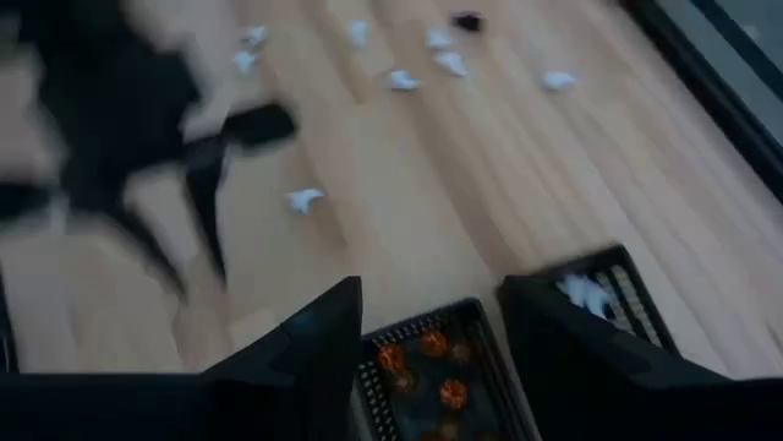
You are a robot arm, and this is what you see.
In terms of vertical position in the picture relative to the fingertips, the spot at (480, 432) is further down.
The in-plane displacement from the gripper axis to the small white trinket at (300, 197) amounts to 10.5 centimeters to the left and 6.2 centimeters down.
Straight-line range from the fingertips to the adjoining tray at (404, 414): 27.3 centimeters.
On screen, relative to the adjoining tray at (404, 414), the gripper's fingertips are higher.
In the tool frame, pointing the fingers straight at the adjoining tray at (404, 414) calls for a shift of 0.3 centimeters to the left and 21.8 centimeters down.
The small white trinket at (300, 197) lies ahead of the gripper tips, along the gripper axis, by 28.6 centimeters.
